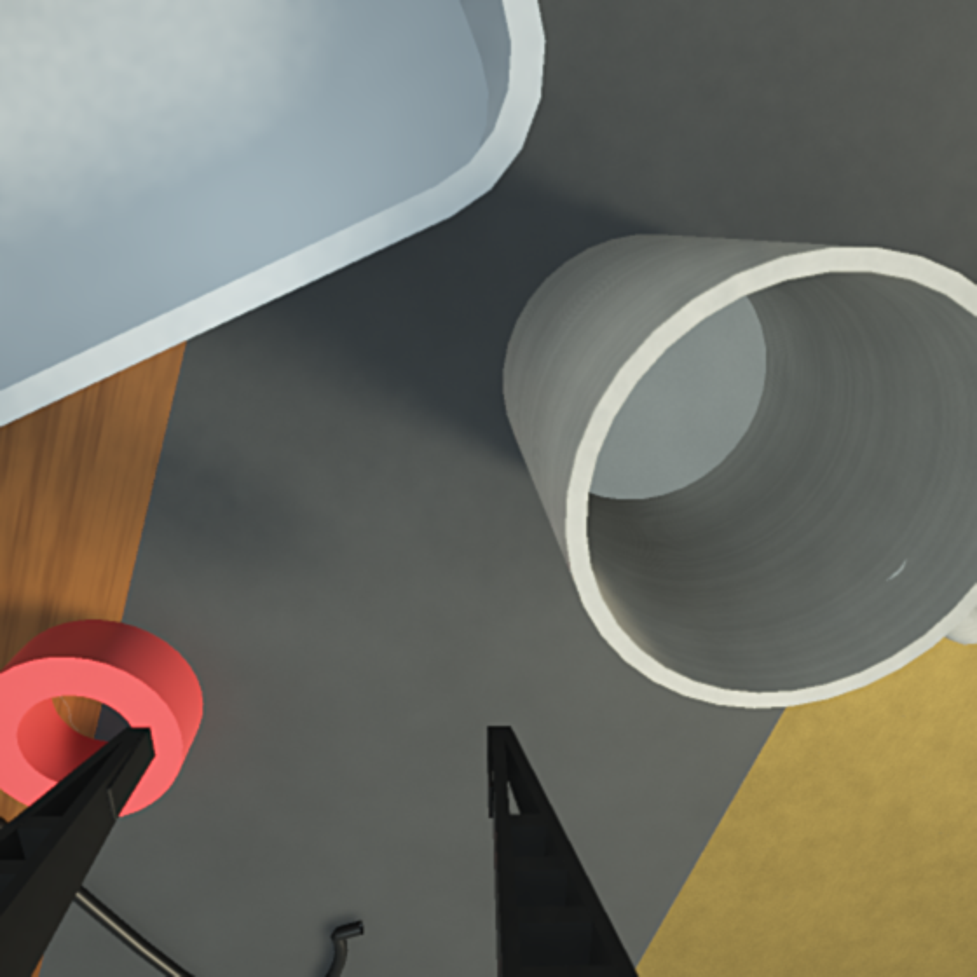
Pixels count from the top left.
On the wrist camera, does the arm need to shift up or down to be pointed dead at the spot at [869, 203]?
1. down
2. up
2.

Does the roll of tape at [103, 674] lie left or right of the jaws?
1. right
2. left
2.

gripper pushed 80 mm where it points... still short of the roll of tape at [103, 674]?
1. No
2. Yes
1.

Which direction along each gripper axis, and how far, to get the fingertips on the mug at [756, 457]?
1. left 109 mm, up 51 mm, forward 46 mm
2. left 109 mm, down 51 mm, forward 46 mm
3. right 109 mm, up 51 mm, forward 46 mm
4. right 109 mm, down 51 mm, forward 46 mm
3.

